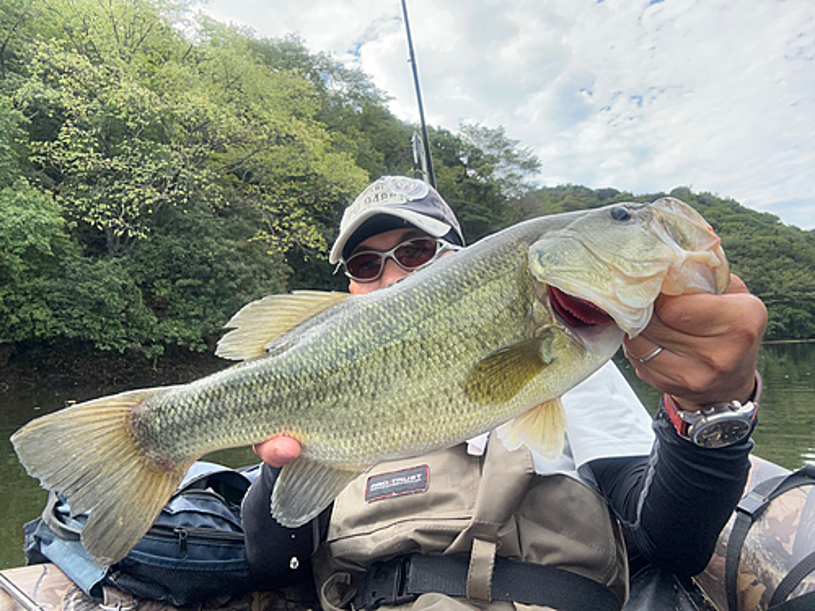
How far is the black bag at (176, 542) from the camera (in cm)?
67.7
